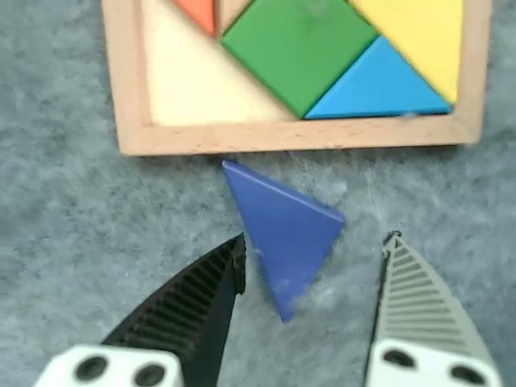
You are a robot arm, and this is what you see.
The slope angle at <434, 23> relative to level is 2°.
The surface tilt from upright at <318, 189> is 90°.
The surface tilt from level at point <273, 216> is 3°.
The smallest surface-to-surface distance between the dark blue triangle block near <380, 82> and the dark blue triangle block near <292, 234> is 2.4 cm.
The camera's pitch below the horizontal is 78°.
